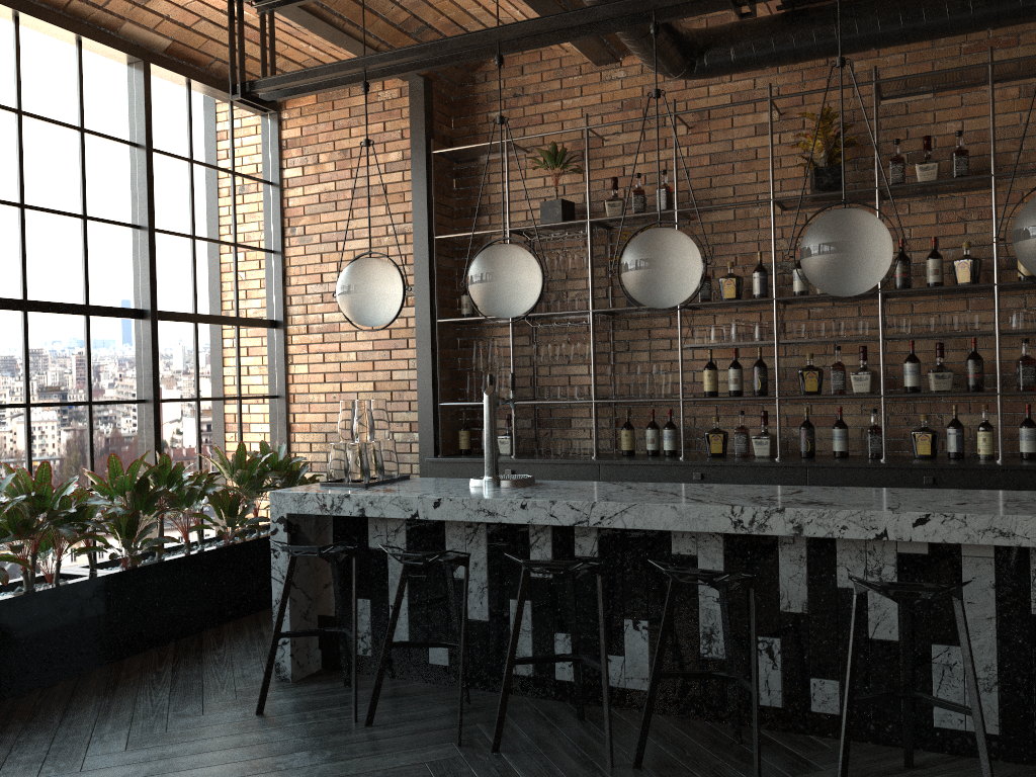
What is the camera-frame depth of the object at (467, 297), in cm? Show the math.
Edges: (463, 281), (468, 317)
True size across the line of sight ≈ 25.4 cm
Apparent size = √((468 − 463)² + (317 − 281)²) = 36 px
Focal length ≈ 900 px
Distance = focal length × true size / apparent size = 900 × 25.4 / 36 = 635.0 cm
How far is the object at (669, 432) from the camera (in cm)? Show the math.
Edges: (670, 408), (670, 457)
True size across the line of sight ≈ 30.7 cm
Apparent size = 457 − 408 = 49 px
Distance = focal length × true size / apparent size = 900 × 30.7 / 49 = 563.9 cm
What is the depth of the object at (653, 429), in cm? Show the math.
Edges: (652, 408), (654, 456)
True size across the line of sight ≈ 30.2 cm
Apparent size = √((654 − 652)² + (456 − 408)²) = 48 px
Distance = focal length × true size / apparent size = 900 × 30.2 / 48 = 566.2 cm
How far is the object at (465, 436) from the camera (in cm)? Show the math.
Edges: (464, 413), (464, 455)
True size across the line of sight ≈ 29.3 cm
Apparent size = 455 − 413 = 42 px
Distance = focal length × true size / apparent size = 900 × 29.3 / 42 = 627.9 cm
